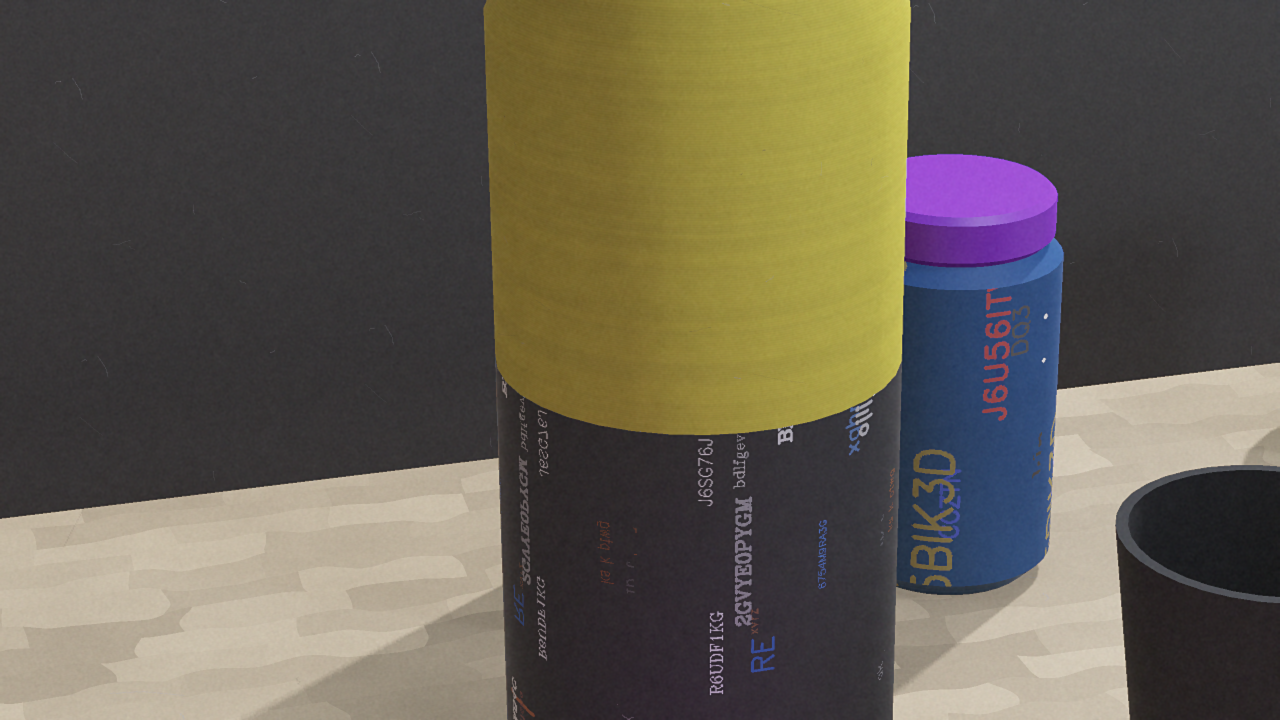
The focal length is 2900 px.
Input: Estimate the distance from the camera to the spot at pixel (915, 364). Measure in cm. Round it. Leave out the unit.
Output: 82
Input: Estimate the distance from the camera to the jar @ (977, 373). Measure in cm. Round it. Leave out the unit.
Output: 82
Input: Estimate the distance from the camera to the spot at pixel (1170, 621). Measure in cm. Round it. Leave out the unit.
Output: 67
